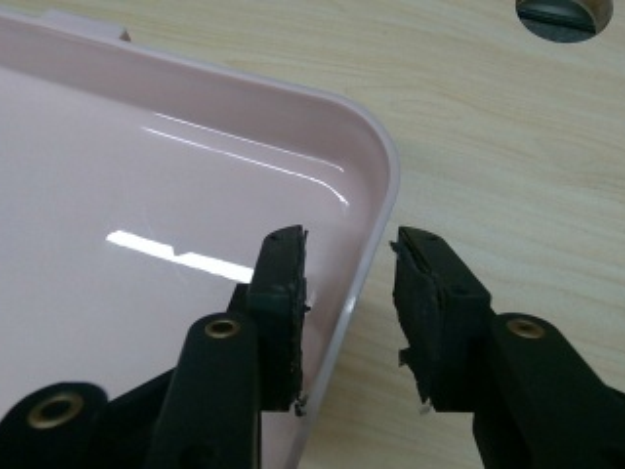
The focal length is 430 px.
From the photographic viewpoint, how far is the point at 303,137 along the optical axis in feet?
0.381

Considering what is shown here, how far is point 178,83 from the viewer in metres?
0.131

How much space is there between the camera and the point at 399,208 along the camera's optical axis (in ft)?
0.692

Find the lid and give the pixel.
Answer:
(94,196)

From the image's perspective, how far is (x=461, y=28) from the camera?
0.778 ft

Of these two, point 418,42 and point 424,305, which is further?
point 418,42

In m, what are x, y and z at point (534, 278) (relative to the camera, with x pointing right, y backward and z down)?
(0.102, -0.194, 0.020)

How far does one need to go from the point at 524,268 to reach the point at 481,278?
0.067ft

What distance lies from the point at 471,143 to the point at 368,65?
72 millimetres

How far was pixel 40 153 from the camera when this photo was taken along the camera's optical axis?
14.0 centimetres

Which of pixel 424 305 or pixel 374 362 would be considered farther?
pixel 374 362

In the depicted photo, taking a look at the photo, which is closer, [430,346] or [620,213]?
[430,346]

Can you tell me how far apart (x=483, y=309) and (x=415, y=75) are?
19.0 centimetres

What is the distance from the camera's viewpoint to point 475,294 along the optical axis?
7.2 cm

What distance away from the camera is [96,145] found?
0.137 metres

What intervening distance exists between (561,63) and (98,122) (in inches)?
8.92

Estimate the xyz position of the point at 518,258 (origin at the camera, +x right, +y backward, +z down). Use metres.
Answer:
(0.096, -0.197, 0.011)

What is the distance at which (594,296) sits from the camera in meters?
0.189
